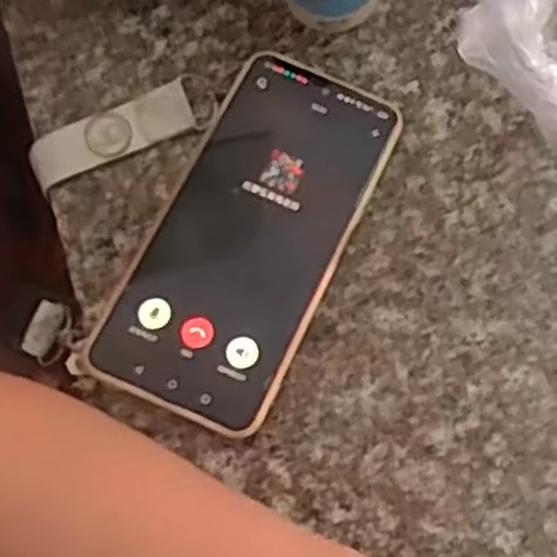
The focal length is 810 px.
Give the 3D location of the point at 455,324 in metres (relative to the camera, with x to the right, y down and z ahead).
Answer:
(0.078, 0.020, 0.352)

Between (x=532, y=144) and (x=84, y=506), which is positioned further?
(x=532, y=144)

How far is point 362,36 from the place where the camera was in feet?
1.31

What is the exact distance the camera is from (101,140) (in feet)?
1.31

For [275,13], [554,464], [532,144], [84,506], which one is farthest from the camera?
[275,13]

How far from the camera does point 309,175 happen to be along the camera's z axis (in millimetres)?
366

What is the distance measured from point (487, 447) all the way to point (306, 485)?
77mm

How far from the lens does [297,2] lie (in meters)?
0.38

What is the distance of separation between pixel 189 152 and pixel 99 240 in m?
0.06

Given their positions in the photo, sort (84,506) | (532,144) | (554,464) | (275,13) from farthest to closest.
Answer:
1. (275,13)
2. (532,144)
3. (554,464)
4. (84,506)

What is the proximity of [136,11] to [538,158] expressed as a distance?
21.5 centimetres

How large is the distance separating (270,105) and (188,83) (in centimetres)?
4.7

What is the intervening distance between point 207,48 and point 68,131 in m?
0.08

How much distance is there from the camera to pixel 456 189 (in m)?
0.37

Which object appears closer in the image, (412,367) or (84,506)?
(84,506)

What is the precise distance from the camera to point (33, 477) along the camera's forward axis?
0.30m

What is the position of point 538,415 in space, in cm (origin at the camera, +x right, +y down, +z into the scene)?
(11.0, 5.8, 33.5)

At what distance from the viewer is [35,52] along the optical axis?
0.42 meters

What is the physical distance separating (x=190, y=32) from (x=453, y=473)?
249mm

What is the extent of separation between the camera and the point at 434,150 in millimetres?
375

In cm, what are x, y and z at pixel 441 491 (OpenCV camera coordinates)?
(6.8, 8.8, 33.4)

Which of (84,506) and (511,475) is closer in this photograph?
(84,506)

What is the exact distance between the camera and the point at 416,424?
342 mm
